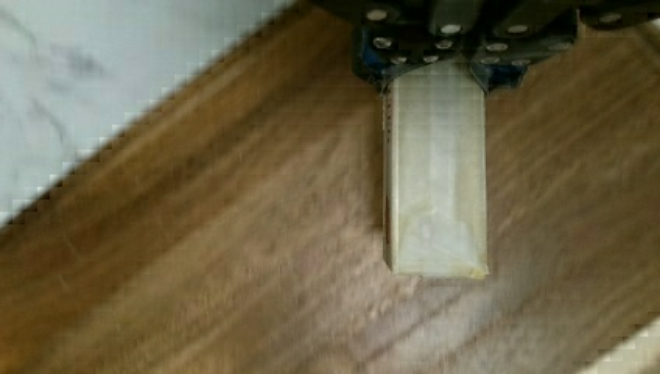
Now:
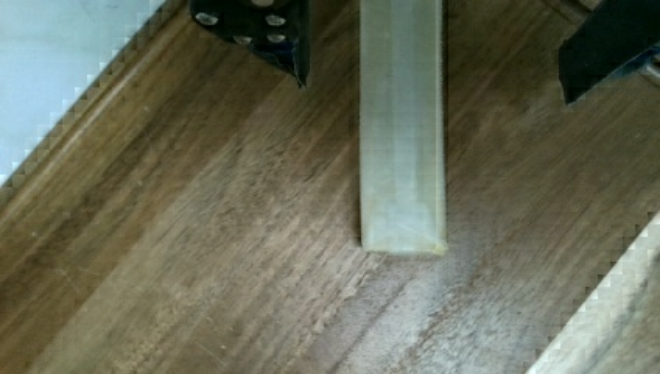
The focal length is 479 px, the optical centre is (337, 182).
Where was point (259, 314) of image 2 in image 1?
[323, 290]
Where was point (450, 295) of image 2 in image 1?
[499, 313]
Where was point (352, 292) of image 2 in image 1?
[410, 291]
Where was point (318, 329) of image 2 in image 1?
[373, 316]
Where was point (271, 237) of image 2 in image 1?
[347, 226]
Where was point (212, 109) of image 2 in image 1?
[315, 98]
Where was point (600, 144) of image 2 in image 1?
out of view
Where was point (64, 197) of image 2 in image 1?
[169, 150]
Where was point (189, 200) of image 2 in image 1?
[279, 177]
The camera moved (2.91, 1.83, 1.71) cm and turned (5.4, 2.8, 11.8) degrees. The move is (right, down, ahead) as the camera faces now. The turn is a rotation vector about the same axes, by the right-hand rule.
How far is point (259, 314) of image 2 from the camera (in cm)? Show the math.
In image 1: (323, 290)
Lens distortion: small
Corrected for the turn = (323, 290) rotated by (-5.4, -2.8, -11.8) degrees = (327, 342)
Disparity in x = 327 − 259 = 68 px
Pixels from centre = 327 − 337 = -10 px
Depth = (focal length × move right − pixels from centre × move ahead) / disparity = (479 × 2.91 − (-10) × 1.71) / 68 = (1393.89 − (-17.1)) / 68 = 1410.99 / 68 = 20.7 cm
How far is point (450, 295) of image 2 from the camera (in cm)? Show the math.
In image 1: (499, 313)
Lens distortion: small
Corrected for the turn = (499, 313) rotated by (-5.4, -2.8, -11.8) degrees = (506, 326)
Disparity in x = 506 − 450 = 56 px
Pixels from centre = 506 − 337 = 169 px
Depth = (focal length × move right − pixels from centre × move ahead) / disparity = (479 × 2.91 − 169 × 1.71) / 56 = (1393.89 − 288.99) / 56 = 1104.9 / 56 = 19.7 cm
